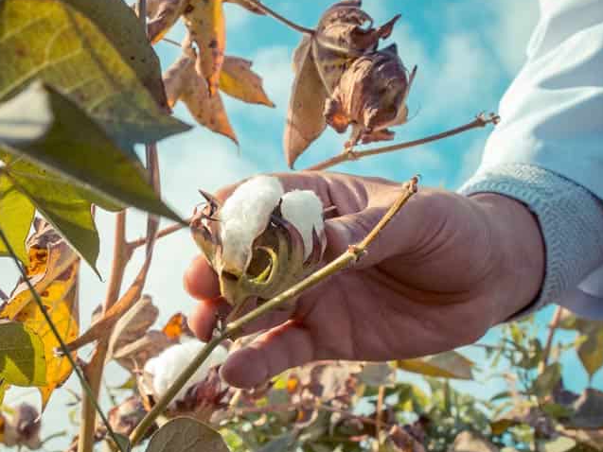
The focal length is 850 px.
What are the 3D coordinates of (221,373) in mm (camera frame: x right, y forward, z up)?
(-45, 474, -83)

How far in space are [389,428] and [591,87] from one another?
0.44 metres

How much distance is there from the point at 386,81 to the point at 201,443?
0.79 feet

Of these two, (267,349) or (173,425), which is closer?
(173,425)

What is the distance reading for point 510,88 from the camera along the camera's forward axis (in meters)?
1.04

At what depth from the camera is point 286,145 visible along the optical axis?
20.3 inches

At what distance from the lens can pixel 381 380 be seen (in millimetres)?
869

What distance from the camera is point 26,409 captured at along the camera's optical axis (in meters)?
0.76

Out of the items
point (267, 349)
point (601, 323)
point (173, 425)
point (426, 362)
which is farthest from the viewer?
point (601, 323)

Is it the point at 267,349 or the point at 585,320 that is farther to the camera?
the point at 585,320

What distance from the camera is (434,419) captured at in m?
1.13

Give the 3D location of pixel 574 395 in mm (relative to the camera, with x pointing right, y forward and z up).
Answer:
(333, 1075, -209)

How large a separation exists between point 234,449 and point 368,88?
622mm

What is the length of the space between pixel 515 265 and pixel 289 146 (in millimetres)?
338

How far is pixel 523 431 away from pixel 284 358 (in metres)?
0.72

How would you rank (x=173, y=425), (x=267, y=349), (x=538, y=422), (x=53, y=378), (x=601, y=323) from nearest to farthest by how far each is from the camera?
(x=173, y=425) → (x=53, y=378) → (x=267, y=349) → (x=538, y=422) → (x=601, y=323)

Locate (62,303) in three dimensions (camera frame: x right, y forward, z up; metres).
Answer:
(-0.12, 0.43, -0.04)

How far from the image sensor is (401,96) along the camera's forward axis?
457 mm

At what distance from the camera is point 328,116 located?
1.60 ft

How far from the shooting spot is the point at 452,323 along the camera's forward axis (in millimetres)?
719

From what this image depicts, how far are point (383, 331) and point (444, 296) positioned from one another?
2.4 inches

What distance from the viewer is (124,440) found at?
27cm
